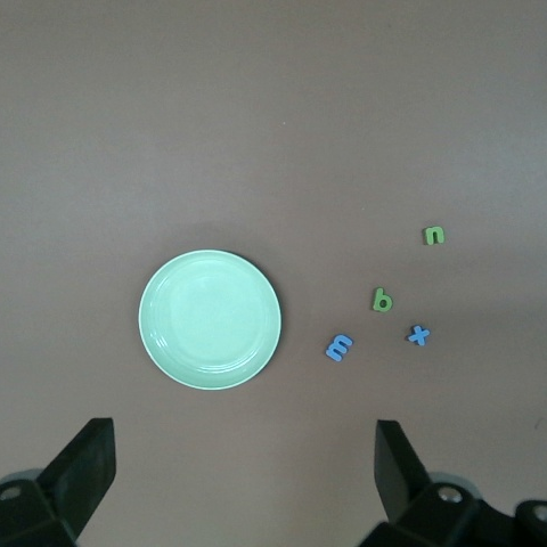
- Tell me how wide the green plate seen at 210,319 is.
- 200 millimetres
